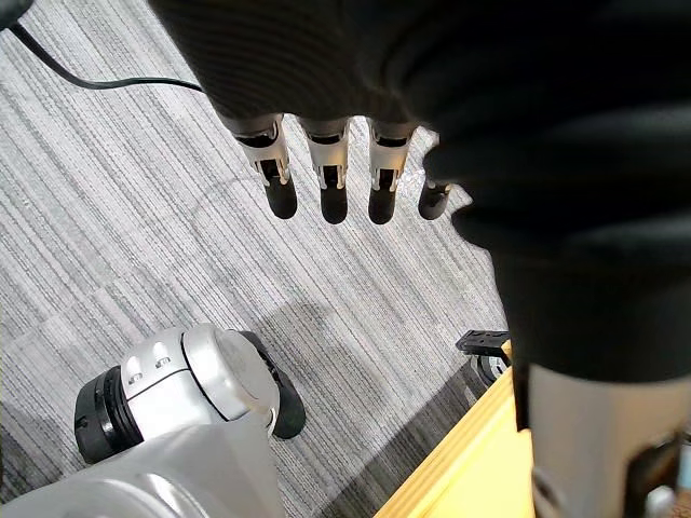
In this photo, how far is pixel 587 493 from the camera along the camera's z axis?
0.061 meters

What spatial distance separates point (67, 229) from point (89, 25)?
341 millimetres

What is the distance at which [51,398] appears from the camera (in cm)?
44.3

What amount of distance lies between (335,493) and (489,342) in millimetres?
374

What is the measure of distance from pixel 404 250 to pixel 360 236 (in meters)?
0.101

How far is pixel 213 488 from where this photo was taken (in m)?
0.132

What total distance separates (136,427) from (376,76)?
23.5cm

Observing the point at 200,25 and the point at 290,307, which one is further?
the point at 290,307

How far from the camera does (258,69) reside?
7.6 centimetres

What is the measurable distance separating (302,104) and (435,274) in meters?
0.629

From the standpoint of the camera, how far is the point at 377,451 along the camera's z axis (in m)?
0.575

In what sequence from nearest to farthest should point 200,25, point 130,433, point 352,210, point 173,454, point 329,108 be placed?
point 200,25 < point 329,108 < point 173,454 < point 130,433 < point 352,210

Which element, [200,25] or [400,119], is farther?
[400,119]

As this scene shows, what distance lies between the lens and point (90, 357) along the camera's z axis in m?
0.465

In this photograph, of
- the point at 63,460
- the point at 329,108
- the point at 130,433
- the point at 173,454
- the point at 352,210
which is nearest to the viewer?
the point at 329,108

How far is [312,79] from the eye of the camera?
7.8 centimetres

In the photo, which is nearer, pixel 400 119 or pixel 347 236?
pixel 400 119

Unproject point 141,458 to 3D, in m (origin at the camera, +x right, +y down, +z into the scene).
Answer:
(-0.090, 0.080, 0.137)

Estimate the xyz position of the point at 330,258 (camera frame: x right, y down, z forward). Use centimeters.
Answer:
(-4.3, -2.0, 60.5)

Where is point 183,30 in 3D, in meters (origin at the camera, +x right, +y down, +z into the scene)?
(-0.036, -0.050, 0.067)

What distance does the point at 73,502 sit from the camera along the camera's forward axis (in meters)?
0.096

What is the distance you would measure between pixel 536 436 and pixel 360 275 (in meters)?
0.551

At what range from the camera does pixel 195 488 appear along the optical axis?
0.410 feet
